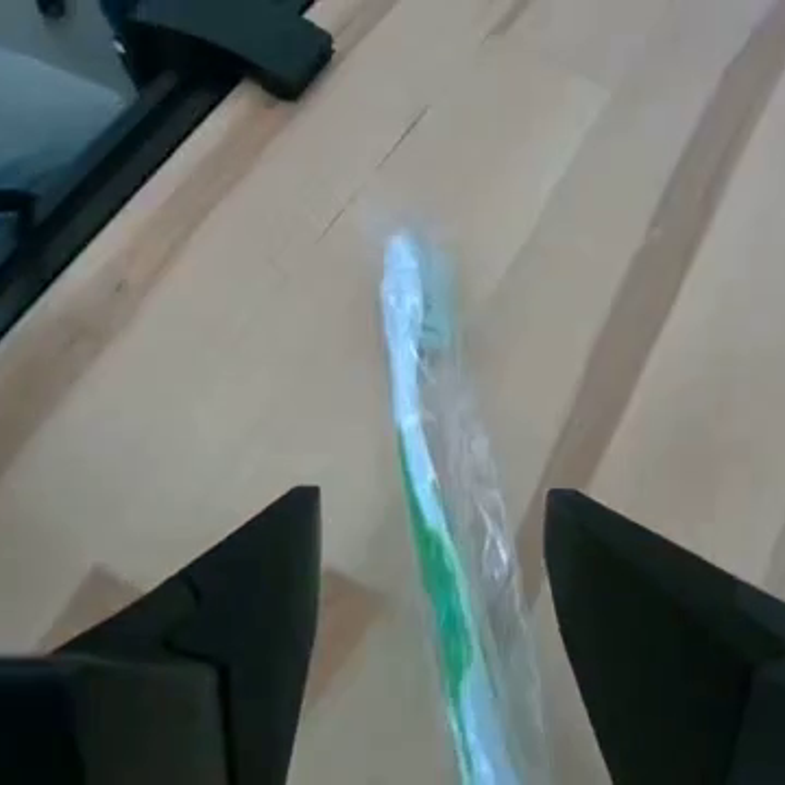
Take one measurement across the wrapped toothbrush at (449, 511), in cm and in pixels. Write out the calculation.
Physical size ≈ 2.2 cm
Opposite edges: (409, 519), (503, 501)
Size in pixels = √((503 − 409)² + (519 − 501)²) = 96 px
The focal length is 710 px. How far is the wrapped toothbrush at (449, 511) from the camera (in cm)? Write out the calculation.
Distance = focal length × physical size / size in pixels = 710 × 2.2 / 96 = 16.3 cm
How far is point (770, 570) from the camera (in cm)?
15.7
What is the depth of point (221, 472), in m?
0.160
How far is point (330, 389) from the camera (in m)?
0.169
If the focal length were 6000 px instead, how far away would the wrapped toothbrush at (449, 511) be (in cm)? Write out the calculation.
Distance = focal length × physical size / size in pixels = 6000 × 2.2 / 96 = 137.5 cm
